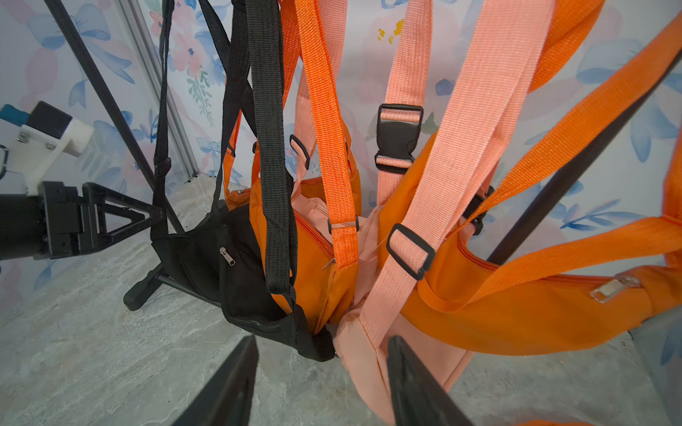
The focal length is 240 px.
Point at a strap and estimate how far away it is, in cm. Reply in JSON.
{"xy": [313, 49], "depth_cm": 18.7}
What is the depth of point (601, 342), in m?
0.217
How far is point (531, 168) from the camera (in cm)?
16.4
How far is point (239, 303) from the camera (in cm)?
41.7
